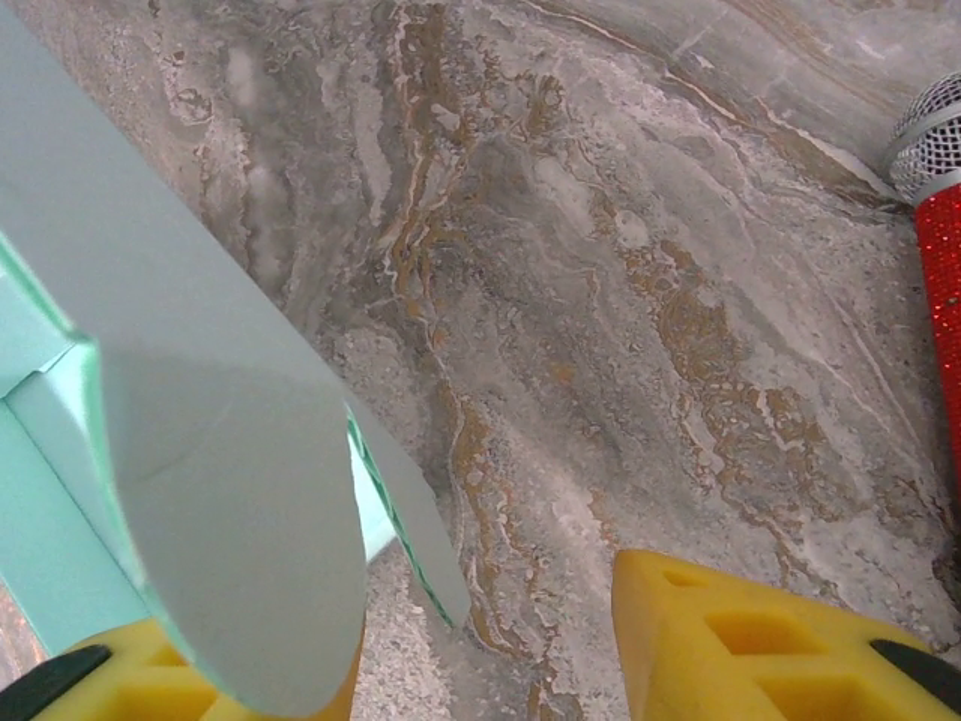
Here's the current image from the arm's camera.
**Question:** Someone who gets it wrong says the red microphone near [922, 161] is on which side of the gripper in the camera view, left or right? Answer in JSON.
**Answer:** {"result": "left"}

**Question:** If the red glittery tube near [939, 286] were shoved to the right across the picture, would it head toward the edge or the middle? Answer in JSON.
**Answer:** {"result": "the edge"}

